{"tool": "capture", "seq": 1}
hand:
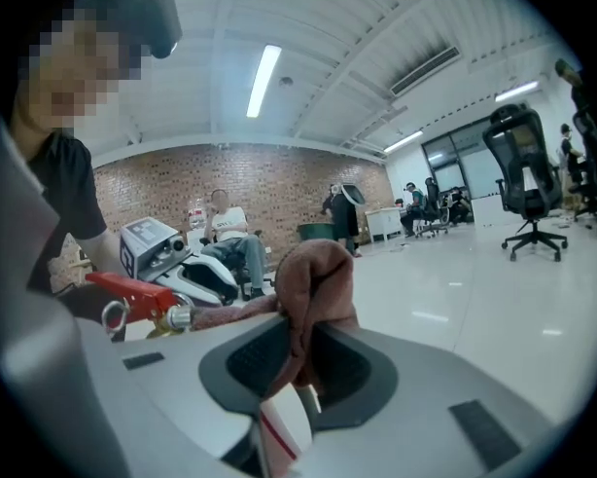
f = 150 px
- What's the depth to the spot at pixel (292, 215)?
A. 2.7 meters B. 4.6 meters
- A
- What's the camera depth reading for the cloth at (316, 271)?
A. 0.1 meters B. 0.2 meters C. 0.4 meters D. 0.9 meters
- A
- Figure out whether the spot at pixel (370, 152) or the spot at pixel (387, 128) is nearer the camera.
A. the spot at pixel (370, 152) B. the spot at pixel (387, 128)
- B
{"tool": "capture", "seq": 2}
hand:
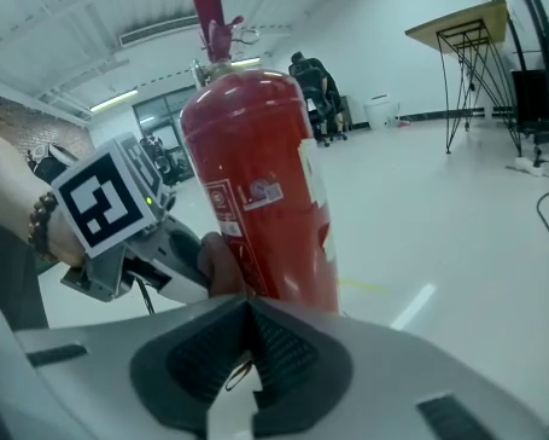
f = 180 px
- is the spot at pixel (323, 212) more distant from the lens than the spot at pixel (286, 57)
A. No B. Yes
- A
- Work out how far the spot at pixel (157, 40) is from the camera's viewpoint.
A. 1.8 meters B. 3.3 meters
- A
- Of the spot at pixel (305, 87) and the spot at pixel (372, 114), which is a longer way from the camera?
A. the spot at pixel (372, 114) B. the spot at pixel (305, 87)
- A
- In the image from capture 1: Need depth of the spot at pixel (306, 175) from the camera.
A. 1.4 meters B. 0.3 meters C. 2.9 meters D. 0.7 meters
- C
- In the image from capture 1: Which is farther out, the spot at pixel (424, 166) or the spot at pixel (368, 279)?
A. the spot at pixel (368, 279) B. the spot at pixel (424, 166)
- B
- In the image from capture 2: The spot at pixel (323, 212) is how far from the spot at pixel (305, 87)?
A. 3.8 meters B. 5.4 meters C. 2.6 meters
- C
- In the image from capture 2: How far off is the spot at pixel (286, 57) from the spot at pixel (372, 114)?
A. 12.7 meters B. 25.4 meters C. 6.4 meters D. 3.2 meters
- D
